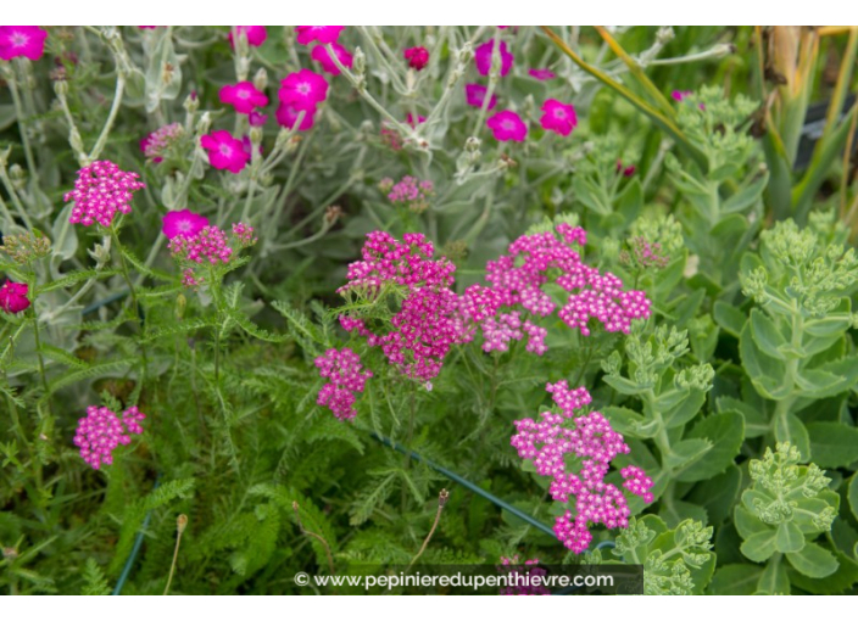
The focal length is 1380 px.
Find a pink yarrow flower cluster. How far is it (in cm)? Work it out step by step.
Position in the image: (538, 303)
Endpoints: (462, 301), (645, 294)
Size in the image = sqrt((645 - 462)^2 + (301 - 294)^2) = 183 px
Real size ≈ 10.6 cm
Depth = focal length * real size / size in the image = 1380 * 10.6 / 183 = 79.9 cm
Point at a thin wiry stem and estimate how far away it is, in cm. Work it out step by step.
Position in the image: (434, 526)
Endpoints: (407, 570), (446, 491)
Size in the image = sqrt((446 - 407)^2 + (570 - 491)^2) = 88 px
Real size ≈ 5.0 cm
Depth = focal length * real size / size in the image = 1380 * 5.0 / 88 = 78.4 cm
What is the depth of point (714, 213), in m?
0.994
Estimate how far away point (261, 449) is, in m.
0.885
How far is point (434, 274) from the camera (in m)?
0.767
